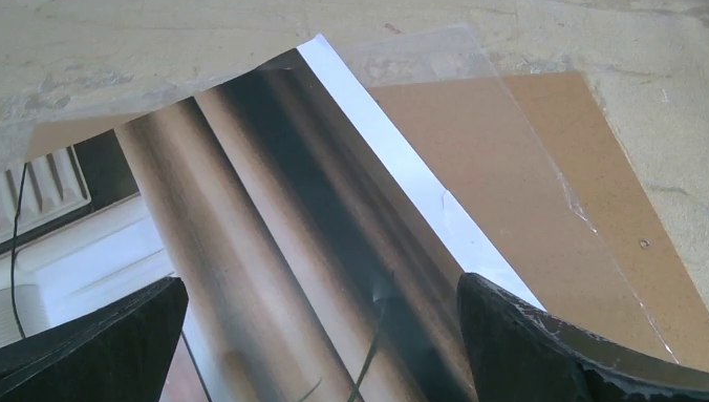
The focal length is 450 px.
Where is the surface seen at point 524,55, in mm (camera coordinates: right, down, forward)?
(101, -86, 269)

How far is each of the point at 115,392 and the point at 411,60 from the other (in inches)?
8.96

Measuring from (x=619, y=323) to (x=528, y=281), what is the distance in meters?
0.038

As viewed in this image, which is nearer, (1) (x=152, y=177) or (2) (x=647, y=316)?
(2) (x=647, y=316)

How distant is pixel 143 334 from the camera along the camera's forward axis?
0.114 meters

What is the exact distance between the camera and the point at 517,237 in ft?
0.668

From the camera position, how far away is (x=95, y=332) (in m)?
0.092

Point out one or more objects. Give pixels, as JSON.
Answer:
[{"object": "clear sheet", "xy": [480, 68]}]

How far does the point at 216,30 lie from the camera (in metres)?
0.282

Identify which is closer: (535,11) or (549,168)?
(549,168)

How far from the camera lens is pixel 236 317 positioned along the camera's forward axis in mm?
183

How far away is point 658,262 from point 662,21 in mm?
174

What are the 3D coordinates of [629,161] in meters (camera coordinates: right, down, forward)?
(0.139, -0.020, 0.230)

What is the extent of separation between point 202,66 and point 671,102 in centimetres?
26.6

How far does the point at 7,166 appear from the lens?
22.9 cm

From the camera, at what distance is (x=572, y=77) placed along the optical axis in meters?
0.257

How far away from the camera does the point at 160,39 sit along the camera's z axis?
0.915 ft

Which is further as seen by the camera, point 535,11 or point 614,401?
point 535,11
